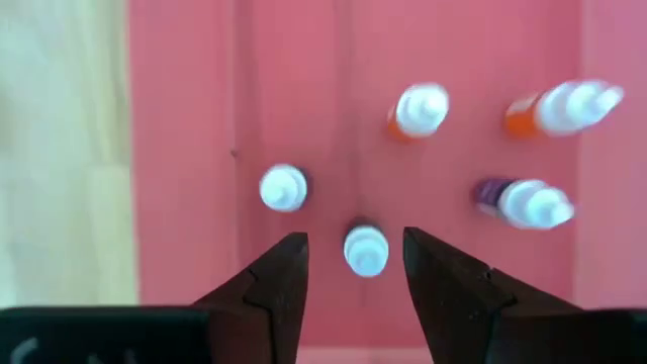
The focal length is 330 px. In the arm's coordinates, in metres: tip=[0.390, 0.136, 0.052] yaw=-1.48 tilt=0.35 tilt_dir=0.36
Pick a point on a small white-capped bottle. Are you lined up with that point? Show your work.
Small white-capped bottle: at (284, 182)
Spot straight below the gripper: (354, 223)
Error right in the image ~ -0.028 m
Error up in the image ~ 0.018 m
Image right, in the arm's axes = (cos(yaw), sin(yaw)) = (cos(-1.48), sin(-1.48)) = (0.091, -0.996)
Image up, in the arm's axes = (-sin(yaw), cos(yaw)) = (0.996, 0.091)
Move = error right * image right + error up * image up = -0.028 * (0.091, -0.996) + 0.018 * (0.996, 0.091) = (0.015, 0.030) m
Target = tip + move = (0.390, 0.136) + (0.015, 0.030) = (0.405, 0.166) m
Distance to move = sqrt(0.015**2 + 0.030**2) = 0.034 m
Lined up (within 0.02 m)? 0.034 >= 0.02, so no
